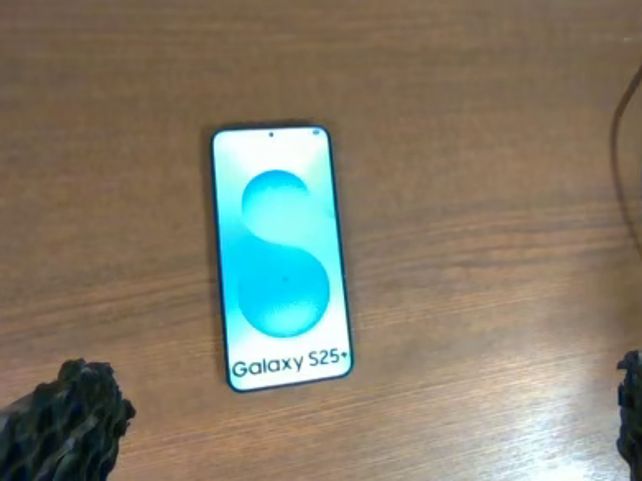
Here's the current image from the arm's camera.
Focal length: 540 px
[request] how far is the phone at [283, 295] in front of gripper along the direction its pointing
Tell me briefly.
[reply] Looking down the gripper's axis, the fingertips are behind the phone at [283, 295] by 19.3 centimetres.
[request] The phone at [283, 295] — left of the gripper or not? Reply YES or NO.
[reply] YES
